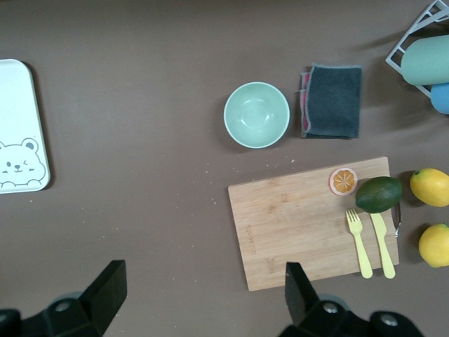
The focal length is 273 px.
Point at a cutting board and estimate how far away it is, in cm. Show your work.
Location: (295, 224)
Opposite edges: (307, 171), (327, 277)
Span in the image = √((327 - 307)² + (277 - 171)²) = 108 px
Actual span ≈ 23.5 cm
Distance from the camera = focal length · actual span / span in the image = 273 · 23.5 / 108 = 59.4 cm
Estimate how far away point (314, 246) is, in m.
0.57
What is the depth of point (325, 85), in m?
0.52
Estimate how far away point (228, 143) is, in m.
0.56
